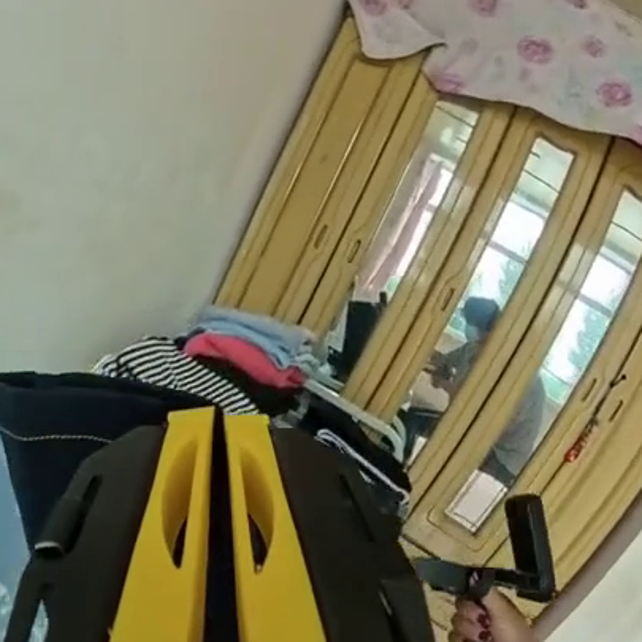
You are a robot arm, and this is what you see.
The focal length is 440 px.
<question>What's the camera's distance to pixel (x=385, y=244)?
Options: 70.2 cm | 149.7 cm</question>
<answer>149.7 cm</answer>
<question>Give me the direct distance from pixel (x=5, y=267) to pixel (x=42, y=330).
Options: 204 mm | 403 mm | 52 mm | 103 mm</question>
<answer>204 mm</answer>
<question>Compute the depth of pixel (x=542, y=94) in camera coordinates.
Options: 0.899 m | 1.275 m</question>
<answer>1.275 m</answer>
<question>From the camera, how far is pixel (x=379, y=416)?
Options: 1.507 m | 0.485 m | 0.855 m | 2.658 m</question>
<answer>1.507 m</answer>
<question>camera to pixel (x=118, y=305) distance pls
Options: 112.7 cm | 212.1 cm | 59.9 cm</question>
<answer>112.7 cm</answer>
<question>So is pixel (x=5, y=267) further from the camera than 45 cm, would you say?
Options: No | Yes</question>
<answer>Yes</answer>
